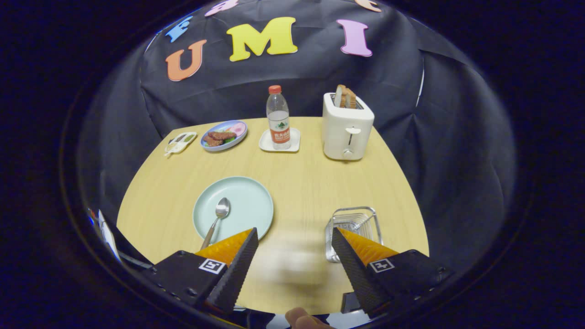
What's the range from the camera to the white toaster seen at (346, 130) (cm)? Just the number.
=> 33.2
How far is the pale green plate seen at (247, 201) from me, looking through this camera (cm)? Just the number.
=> 33.6
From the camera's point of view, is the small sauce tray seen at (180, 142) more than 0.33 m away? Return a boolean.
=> true
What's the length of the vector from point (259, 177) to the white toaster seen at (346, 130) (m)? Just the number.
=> 0.270
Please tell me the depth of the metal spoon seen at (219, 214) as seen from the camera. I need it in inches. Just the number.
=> 11.7
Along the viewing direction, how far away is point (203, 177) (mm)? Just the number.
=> 405
